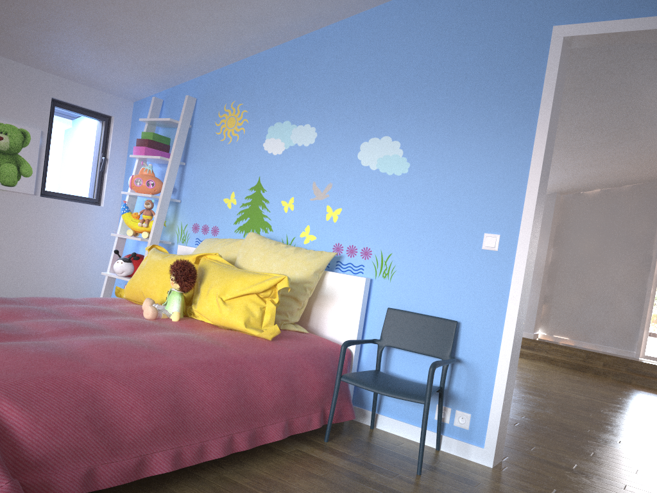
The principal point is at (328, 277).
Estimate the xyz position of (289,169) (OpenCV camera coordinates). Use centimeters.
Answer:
(-24, -68, 355)

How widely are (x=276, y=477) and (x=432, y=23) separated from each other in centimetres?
241

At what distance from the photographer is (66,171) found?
13.6ft

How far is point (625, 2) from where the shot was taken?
2516mm

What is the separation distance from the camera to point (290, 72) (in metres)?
3.58

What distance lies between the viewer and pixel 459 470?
8.75 ft

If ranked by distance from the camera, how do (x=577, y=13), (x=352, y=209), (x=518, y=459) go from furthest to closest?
(x=352, y=209)
(x=518, y=459)
(x=577, y=13)

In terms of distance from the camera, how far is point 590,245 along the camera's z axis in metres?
8.58

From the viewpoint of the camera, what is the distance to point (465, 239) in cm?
289

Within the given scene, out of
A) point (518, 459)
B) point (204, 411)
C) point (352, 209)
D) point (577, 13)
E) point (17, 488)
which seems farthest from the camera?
point (352, 209)

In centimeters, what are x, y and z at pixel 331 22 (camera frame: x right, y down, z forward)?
(2, -152, 339)

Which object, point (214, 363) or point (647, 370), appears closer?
point (214, 363)

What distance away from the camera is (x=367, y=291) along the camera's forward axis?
10.4 feet

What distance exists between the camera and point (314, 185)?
3440 mm

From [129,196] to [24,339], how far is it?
88.2 inches

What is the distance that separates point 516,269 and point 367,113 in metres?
1.24

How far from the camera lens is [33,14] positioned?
3163 mm

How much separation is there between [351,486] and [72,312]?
1517mm

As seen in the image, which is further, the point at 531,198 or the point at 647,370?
the point at 647,370

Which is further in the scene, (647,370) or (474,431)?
(647,370)

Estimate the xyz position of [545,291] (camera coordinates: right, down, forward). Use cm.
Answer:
(339, 21, 890)

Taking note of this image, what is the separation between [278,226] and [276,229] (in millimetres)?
25

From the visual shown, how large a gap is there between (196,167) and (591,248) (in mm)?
6694
